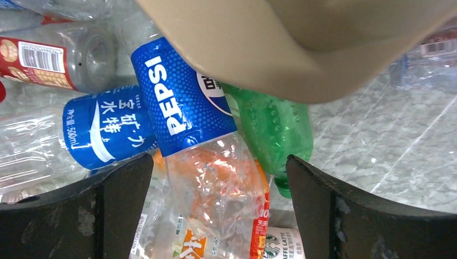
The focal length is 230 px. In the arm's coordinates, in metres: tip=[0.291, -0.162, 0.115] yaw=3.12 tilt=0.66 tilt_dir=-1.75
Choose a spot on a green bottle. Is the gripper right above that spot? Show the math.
Green bottle: at (271, 120)
Going straight down, the gripper lands at: (210, 124)
Error right in the picture ≈ 0.048 m
Error up in the picture ≈ 0.016 m
Picture right, in the arm's axes = (cos(yaw), sin(yaw)) = (cos(3.12), sin(3.12)) = (-1.000, 0.022)
Picture up, in the arm's axes = (-sin(yaw), cos(yaw)) = (-0.022, -1.000)
Move = error right × picture right + error up × picture up = 0.048 × (-1.000, 0.022) + 0.016 × (-0.022, -1.000) = (-0.048, -0.015) m
New position = tip + move = (0.291, -0.162) + (-0.048, -0.015) = (0.243, -0.177) m
Distance to move = √((-0.048)² + (-0.015)²) = 0.050 m
Lined up (within 0.02 m)? 0.050 ≥ 0.02, so no
